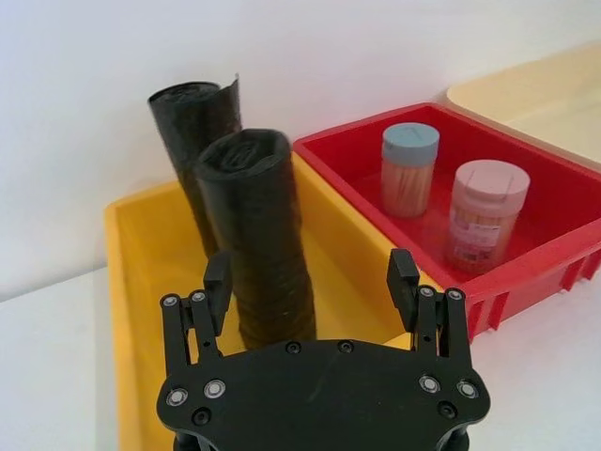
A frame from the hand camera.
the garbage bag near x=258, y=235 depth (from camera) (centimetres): 17
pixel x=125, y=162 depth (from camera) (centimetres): 34
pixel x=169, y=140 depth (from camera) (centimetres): 25
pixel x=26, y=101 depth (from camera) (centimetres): 28
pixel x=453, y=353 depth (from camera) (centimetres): 12
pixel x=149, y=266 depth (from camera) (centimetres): 35
